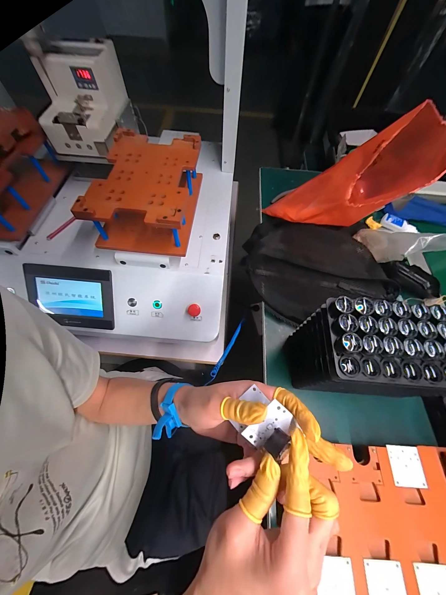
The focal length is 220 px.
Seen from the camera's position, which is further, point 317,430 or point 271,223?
point 271,223

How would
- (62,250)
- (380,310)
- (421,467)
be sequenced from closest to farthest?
(380,310) < (421,467) < (62,250)

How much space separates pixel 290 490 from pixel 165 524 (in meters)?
0.393

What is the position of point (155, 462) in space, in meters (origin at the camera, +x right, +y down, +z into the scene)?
(-0.138, 0.338, 0.450)

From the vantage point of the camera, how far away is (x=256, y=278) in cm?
47.0

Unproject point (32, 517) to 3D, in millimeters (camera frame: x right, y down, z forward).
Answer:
(-218, 251, 252)

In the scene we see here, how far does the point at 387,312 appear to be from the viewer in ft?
0.882

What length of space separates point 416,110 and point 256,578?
1.883 feet

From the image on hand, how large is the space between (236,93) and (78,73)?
32.8cm

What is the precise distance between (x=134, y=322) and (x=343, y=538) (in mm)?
509

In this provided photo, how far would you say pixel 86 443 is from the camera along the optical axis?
36.3 centimetres

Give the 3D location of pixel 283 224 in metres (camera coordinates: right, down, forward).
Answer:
(0.138, -0.166, 0.503)

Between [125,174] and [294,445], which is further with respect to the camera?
[125,174]

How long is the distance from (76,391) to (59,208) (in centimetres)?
52.0

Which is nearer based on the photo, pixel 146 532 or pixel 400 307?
pixel 400 307

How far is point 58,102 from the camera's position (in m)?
0.478

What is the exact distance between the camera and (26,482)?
0.262m

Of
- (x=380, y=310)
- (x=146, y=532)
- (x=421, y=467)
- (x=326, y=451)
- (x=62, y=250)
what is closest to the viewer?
(x=326, y=451)

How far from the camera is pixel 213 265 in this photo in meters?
0.513

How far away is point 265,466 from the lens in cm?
18.1

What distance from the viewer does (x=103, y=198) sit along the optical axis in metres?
0.411

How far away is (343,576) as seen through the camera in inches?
10.09

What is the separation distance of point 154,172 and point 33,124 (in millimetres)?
291
